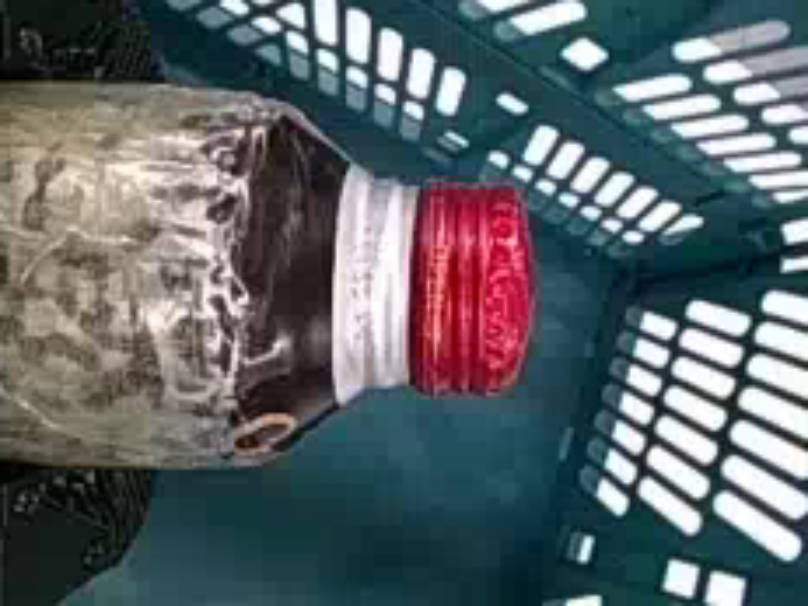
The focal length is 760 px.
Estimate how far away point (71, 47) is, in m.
0.153
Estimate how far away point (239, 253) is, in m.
0.122
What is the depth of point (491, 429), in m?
0.364
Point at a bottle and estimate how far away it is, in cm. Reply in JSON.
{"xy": [78, 274], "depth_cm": 12.2}
